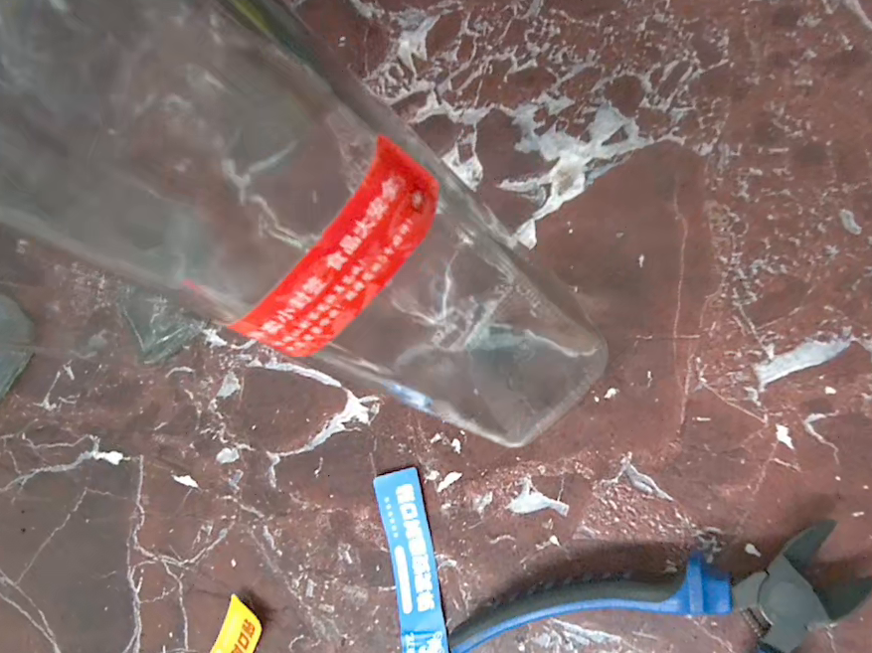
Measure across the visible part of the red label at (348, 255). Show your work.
True size ≈ 4.8 cm
Edge pixels: (275, 348), (419, 166)
Apparent size = √((419 - 275)² + (348 - 166)²) = 232 px
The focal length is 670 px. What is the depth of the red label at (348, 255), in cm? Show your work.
Depth = focal length × true size / apparent size = 670 × 4.8 / 232 = 13.9 cm
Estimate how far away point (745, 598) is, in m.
0.227
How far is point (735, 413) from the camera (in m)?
0.252
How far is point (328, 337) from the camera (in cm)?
14.8
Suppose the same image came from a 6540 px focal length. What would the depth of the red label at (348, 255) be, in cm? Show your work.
Depth = focal length × true size / apparent size = 6540 × 4.8 / 232 = 135.3 cm
